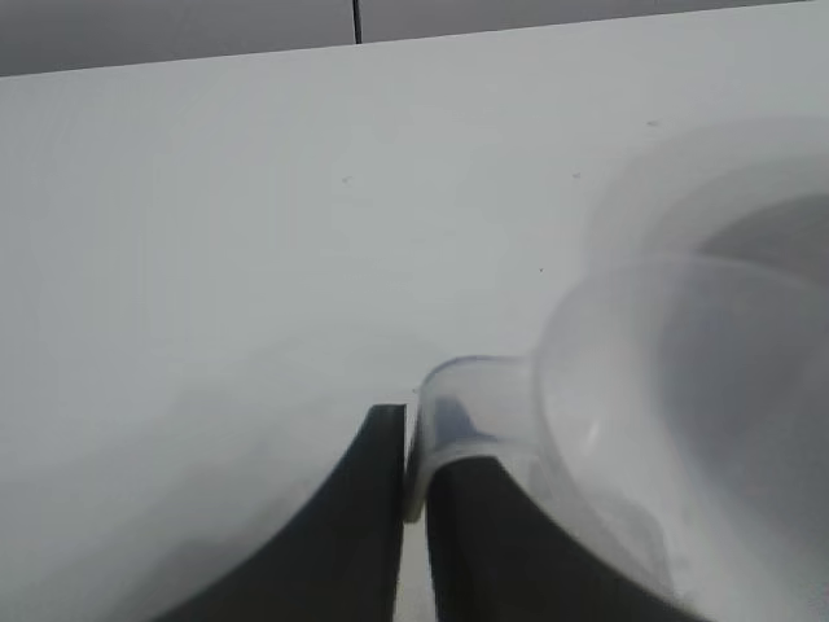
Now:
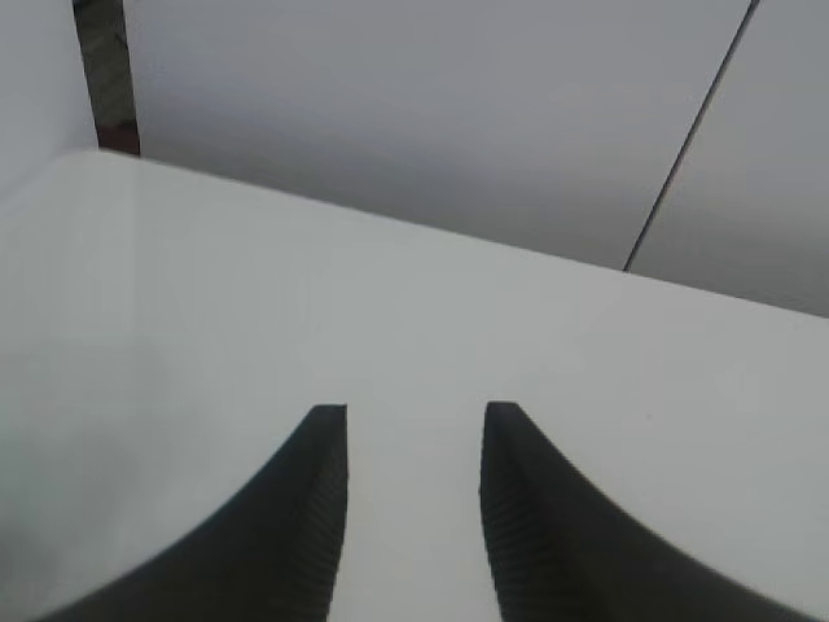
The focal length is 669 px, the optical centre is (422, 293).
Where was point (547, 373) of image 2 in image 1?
[224, 186]
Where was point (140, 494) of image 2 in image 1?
out of view
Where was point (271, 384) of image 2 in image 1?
out of view
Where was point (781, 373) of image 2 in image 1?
[511, 94]
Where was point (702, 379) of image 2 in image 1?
[419, 129]
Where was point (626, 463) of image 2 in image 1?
[328, 248]
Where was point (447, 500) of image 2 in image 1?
[89, 370]
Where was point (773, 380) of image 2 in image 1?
[503, 103]
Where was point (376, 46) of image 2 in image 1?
out of view
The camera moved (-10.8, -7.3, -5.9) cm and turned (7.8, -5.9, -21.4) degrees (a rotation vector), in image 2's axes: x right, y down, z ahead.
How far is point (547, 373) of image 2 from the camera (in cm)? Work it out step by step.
Match in image 1: (224, 186)
Lens distortion: small
With the camera's turn undone = (224, 186) rotated by (-7.8, 5.9, 21.4) degrees = (332, 228)
Shift in x = 332 - 547 = -215 px
Pixels from centre = 332 - 422 = -90 px
Depth = (focal length * move right - pixels from centre * move ahead) / shift = (669 * (-10.8) - (-90) * (-5.9)) / (-215) = (-7225.2 - 531) / (-215) = -7756.2 / (-215) = 36.1 cm
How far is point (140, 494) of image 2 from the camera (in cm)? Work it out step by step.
Match in image 1: out of view, so can't triangulate
Depth by eye ≈ 27.8 cm
